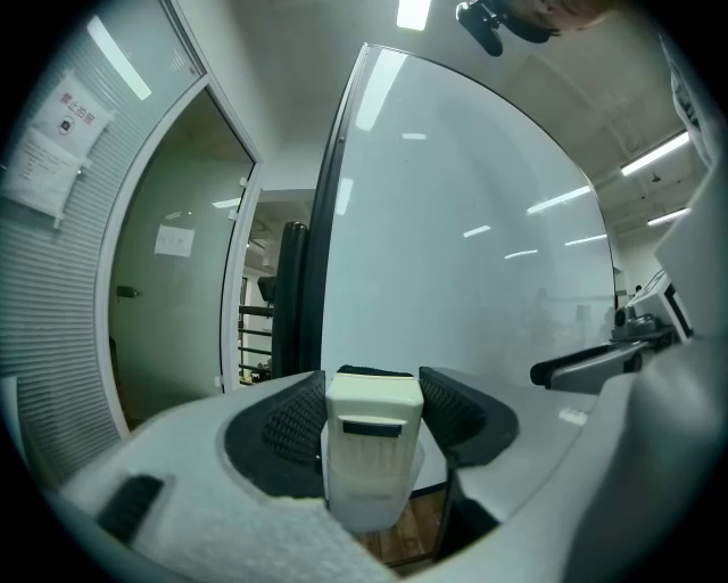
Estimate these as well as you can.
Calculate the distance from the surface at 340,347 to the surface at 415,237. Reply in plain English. Estimated: 12.4 cm.
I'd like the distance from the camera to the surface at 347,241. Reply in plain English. I'd estimate 14.8 cm.
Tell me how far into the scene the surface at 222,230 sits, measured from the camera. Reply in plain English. Roughly 112.5 cm from the viewpoint.
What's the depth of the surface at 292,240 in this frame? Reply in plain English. Estimated at 13.1 cm.
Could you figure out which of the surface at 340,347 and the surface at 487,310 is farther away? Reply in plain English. The surface at 487,310, I'd say.
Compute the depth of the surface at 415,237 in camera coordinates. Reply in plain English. 16.0 cm or so.
